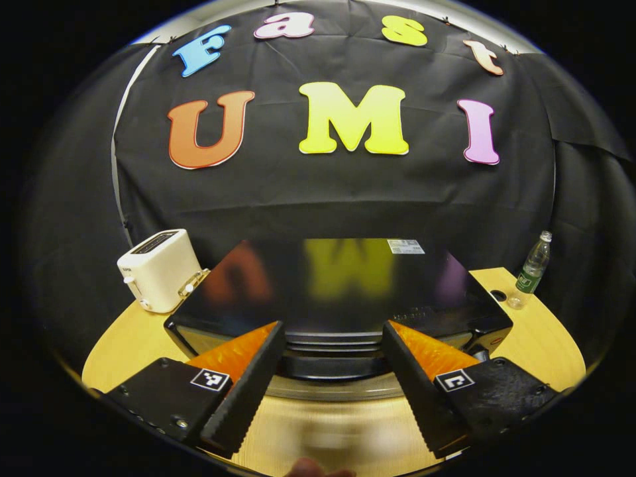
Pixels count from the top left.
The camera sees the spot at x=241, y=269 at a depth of 22.0 centimeters.
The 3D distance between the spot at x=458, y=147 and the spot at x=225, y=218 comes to 74.4 centimeters.
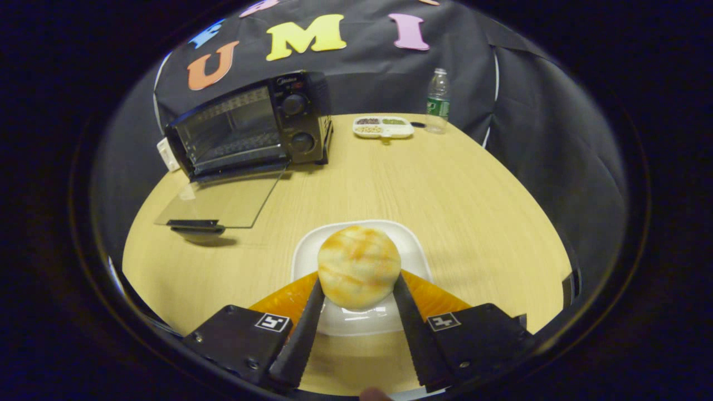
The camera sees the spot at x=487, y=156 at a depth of 31.6 centimeters.
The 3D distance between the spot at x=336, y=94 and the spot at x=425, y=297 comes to 80.1 centimeters.
